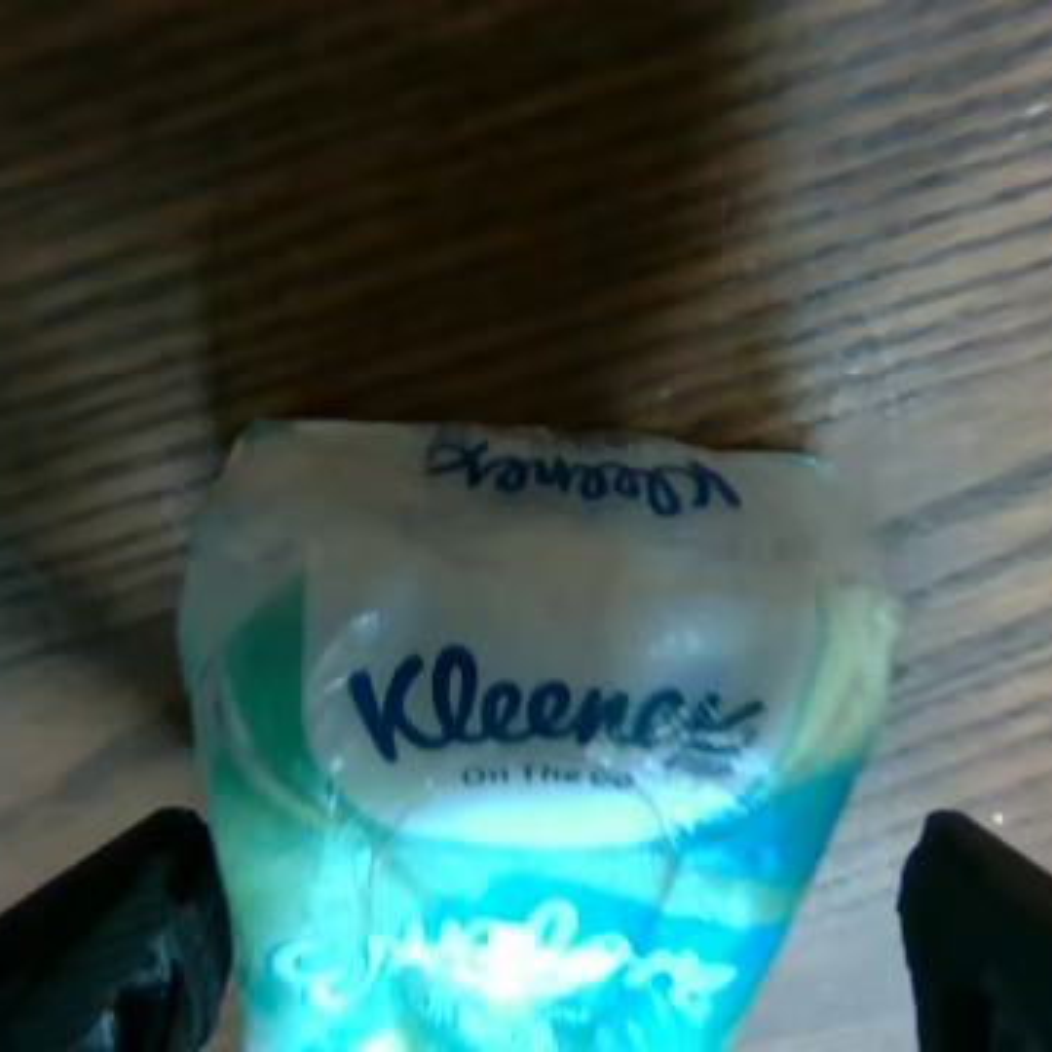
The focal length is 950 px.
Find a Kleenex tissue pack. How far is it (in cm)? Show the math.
Position in the image: (539, 632)
Edge pixels: (200, 737), (869, 737)
Size in pixels = 869 - 200 = 669 px
Real size: about 5.3 cm
Distance = focal length * real size / size in pixels = 950 * 5.3 / 669 = 7.5 cm
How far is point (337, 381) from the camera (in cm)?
8.1
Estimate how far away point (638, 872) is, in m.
0.079
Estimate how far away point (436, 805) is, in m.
0.073
